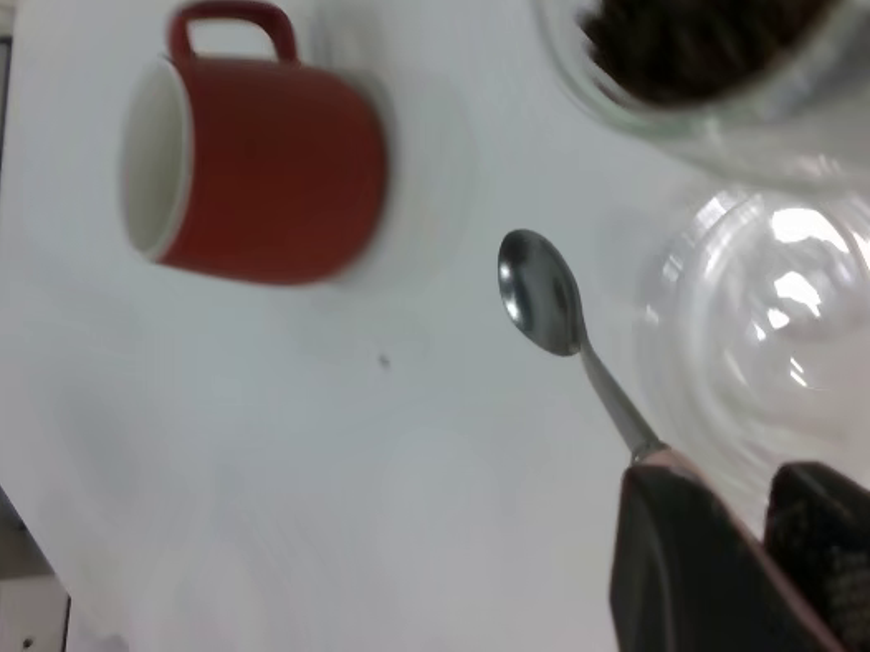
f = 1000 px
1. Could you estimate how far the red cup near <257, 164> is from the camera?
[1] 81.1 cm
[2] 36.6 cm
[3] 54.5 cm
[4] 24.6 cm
2
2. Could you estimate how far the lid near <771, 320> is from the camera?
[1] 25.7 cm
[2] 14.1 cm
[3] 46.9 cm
1
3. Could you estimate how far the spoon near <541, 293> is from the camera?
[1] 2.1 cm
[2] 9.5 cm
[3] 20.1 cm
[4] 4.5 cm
3
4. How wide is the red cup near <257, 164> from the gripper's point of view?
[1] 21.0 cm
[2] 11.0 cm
2
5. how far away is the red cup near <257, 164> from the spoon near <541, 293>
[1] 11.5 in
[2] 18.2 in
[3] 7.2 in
3
